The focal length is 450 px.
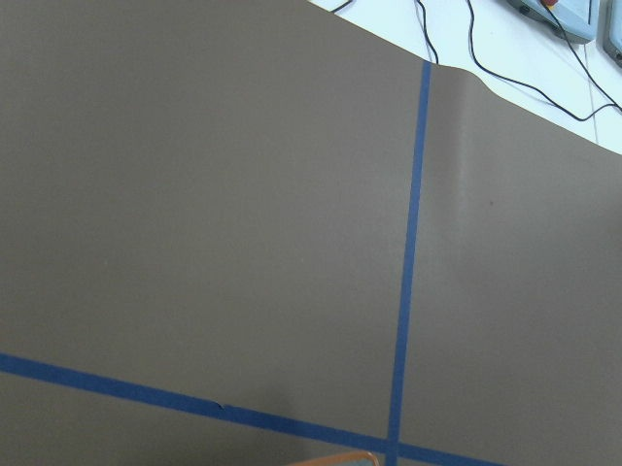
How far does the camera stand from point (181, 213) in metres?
0.35

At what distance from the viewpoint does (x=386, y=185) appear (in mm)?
431

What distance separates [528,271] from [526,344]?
7.5 centimetres

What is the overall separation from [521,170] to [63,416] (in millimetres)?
485

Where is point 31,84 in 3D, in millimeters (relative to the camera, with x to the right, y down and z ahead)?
(-216, -116, 348)

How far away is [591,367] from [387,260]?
0.23 m

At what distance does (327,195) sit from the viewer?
1.325 feet

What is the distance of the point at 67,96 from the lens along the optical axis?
35.4cm

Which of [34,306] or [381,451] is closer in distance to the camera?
[34,306]

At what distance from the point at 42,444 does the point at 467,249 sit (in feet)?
1.22

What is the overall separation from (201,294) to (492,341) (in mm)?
261

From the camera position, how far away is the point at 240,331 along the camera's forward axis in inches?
13.21

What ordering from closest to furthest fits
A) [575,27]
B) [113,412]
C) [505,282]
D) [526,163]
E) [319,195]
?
1. [113,412]
2. [319,195]
3. [505,282]
4. [526,163]
5. [575,27]

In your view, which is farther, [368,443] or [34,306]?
[368,443]

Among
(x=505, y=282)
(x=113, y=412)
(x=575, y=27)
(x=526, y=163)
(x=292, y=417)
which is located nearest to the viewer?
(x=113, y=412)

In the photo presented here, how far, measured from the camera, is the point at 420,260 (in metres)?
0.41

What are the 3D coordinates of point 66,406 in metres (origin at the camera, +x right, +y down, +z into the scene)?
(-0.154, 0.108, 0.283)

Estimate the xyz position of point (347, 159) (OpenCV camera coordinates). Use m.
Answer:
(0.034, -0.071, 0.426)

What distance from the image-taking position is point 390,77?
484 mm

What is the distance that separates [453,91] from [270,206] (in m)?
0.27

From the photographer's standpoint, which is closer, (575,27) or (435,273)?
(435,273)

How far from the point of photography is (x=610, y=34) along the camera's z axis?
86.9 centimetres

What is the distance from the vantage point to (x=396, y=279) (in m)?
0.40
